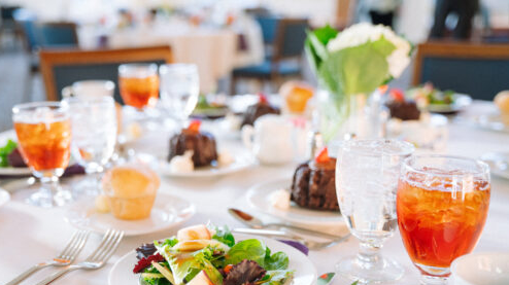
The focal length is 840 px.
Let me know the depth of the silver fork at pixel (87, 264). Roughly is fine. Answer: 84cm
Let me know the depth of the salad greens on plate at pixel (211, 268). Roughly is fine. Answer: 74cm
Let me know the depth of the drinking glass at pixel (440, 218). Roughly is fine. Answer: 77cm
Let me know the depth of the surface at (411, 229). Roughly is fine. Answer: 78cm
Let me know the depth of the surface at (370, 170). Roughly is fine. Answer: 81cm
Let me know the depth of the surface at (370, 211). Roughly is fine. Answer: 83cm
